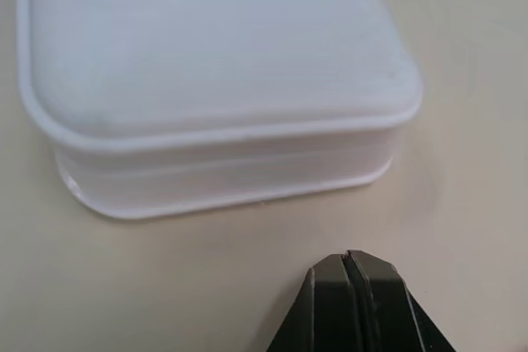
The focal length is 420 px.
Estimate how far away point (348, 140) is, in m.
0.092
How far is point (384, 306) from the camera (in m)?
0.068
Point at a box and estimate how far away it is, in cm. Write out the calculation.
Location: (212, 90)
Endpoints: (24, 101), (420, 101)
Apparent size = 420 - 24 = 396 px
Physical size ~ 8.1 cm
Depth = focal length * physical size / apparent size = 420 * 8.1 / 396 = 8.6 cm
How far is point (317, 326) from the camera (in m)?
0.065
